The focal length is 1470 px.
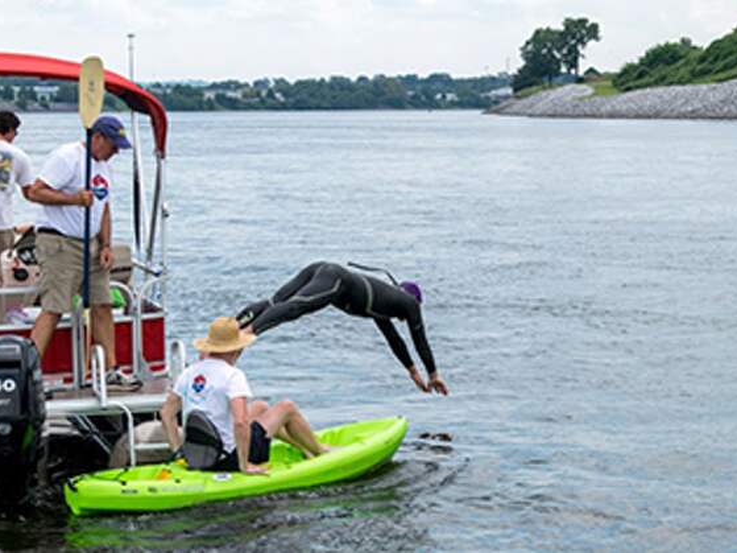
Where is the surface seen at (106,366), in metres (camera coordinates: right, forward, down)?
(-1.83, 10.30, 0.63)

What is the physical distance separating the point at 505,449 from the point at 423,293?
10.2 m

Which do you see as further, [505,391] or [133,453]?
[505,391]

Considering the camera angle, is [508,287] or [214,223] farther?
[214,223]

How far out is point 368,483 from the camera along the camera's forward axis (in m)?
11.6

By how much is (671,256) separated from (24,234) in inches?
747

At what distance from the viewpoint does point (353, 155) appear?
3004 inches

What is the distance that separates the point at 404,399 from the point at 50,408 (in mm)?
6247

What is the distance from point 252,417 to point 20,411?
75.9 inches

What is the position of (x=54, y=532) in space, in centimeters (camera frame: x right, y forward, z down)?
(-215, 1010, 175)

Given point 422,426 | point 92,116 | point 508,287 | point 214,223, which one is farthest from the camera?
point 214,223

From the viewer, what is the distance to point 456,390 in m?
16.0

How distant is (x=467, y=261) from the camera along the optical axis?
2743 centimetres

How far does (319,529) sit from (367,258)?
60.1ft

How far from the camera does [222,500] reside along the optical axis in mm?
10166

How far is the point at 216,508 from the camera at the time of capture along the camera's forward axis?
1023 centimetres

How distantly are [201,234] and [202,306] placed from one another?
11091 mm

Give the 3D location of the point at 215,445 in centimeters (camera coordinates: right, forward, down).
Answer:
(-104, 1004, 115)

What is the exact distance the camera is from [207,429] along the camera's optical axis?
988cm

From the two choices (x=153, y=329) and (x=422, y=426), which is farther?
(x=422, y=426)

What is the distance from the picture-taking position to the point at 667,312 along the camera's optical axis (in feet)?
69.5

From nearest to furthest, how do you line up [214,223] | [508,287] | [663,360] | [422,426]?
[422,426]
[663,360]
[508,287]
[214,223]

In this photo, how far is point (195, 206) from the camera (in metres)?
40.8
